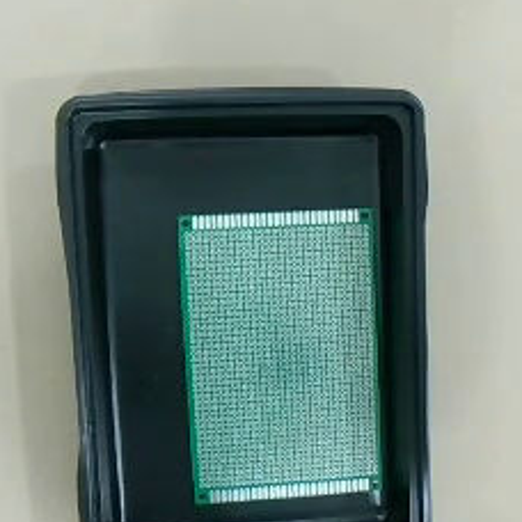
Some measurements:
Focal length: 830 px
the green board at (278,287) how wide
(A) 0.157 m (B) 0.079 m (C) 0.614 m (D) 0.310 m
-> B
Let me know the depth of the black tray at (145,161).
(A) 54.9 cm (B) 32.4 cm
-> B
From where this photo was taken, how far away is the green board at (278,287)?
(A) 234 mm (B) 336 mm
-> B
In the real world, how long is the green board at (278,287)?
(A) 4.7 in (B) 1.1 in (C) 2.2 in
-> A
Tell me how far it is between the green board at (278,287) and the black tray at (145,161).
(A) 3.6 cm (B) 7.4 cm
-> B
